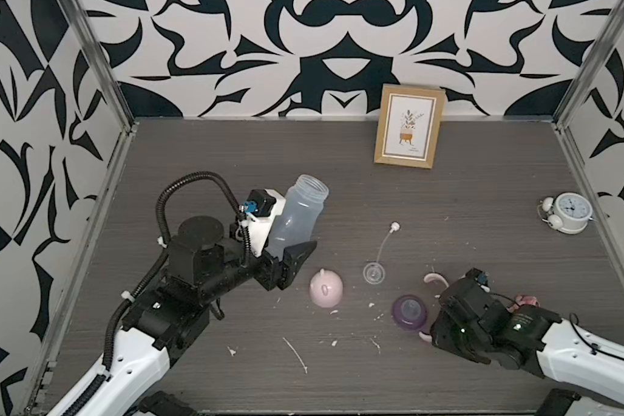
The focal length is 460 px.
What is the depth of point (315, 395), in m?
0.812
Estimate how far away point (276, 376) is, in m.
0.833
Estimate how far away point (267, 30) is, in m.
1.069
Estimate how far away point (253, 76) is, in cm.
115.5
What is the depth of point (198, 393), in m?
0.812
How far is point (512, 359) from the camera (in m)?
0.597
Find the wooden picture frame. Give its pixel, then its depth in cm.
(410, 117), 109.1 cm
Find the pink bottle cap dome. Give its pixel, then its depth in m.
(326, 288), 0.882 m
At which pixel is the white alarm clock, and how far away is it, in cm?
(570, 212), 99.9 cm
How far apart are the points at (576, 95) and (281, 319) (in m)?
0.923
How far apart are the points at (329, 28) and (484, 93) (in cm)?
45.7
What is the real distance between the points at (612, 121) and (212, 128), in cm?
98.6
